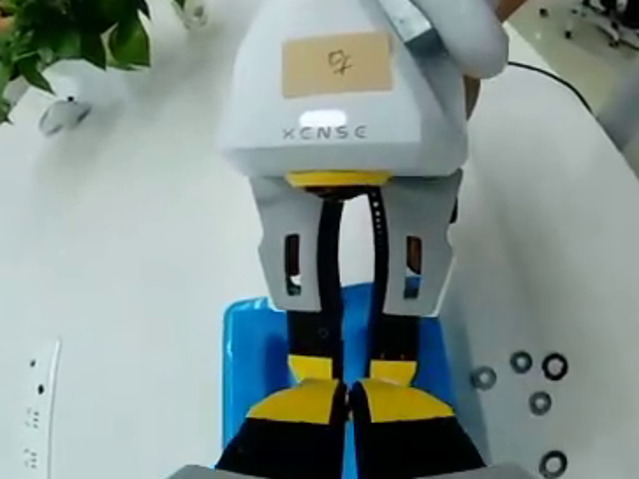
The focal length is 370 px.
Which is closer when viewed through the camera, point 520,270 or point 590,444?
point 590,444

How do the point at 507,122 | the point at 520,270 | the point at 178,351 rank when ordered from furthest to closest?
the point at 507,122 > the point at 178,351 > the point at 520,270

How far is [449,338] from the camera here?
0.229 metres

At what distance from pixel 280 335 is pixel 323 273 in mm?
105

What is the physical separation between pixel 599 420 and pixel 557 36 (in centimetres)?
226.1

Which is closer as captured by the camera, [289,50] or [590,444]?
[289,50]

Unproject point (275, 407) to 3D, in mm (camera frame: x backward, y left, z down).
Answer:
(-91, 12, 44)

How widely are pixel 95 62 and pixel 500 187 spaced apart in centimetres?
48.7

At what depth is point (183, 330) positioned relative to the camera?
27.3cm

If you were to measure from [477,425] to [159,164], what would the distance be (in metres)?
0.399

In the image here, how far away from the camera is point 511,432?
185mm

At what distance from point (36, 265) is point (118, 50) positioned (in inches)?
11.44

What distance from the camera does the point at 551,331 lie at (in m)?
0.211

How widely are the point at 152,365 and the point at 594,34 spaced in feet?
8.544

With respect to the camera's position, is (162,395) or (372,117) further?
(162,395)

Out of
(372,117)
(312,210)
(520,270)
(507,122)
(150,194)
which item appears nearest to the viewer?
(372,117)

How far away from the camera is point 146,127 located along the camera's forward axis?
447 mm

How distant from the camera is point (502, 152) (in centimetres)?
30.3

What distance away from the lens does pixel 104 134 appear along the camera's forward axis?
18.54 inches

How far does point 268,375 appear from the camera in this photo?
9.25 inches

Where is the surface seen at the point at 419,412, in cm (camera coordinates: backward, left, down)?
(-8.4, -2.4, 4.4)

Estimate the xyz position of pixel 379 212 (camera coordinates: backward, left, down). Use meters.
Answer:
(-0.151, -0.025, -0.011)

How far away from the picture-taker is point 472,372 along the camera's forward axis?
0.697 ft
